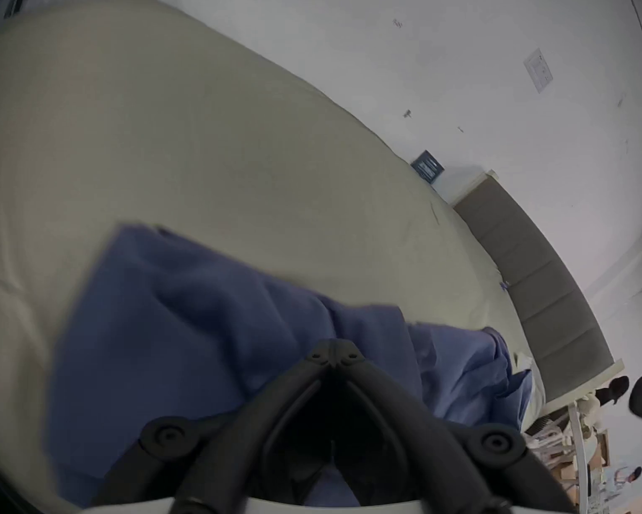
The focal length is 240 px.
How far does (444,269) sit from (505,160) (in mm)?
1192

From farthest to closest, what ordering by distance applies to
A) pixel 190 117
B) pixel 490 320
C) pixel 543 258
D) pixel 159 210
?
1. pixel 543 258
2. pixel 490 320
3. pixel 190 117
4. pixel 159 210

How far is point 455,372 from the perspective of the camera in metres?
0.164

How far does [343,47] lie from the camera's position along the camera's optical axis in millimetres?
726

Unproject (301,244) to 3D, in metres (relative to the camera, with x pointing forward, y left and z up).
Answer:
(0.219, 0.018, 0.011)

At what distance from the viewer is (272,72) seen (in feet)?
1.806

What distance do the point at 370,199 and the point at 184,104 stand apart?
0.321 metres

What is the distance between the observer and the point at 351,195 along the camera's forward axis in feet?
1.161

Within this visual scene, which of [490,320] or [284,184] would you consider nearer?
[284,184]

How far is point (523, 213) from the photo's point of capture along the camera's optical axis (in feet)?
2.667

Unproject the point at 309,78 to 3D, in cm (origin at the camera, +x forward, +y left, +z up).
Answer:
(82.9, 6.2, 76.3)

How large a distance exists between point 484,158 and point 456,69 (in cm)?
54.8

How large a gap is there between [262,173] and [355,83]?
0.918 metres

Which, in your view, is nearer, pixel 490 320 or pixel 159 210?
pixel 159 210

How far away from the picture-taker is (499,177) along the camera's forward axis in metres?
1.145

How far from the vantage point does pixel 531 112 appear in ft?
2.614

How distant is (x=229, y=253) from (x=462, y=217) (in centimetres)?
126.7

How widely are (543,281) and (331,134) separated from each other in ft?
3.027

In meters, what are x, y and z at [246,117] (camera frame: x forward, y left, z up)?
(0.292, 0.110, 0.198)

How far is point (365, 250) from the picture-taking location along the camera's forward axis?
28.8 centimetres

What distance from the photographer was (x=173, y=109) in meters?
0.202

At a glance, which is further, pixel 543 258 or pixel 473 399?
pixel 543 258

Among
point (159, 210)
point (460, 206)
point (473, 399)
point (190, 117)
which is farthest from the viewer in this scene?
point (460, 206)
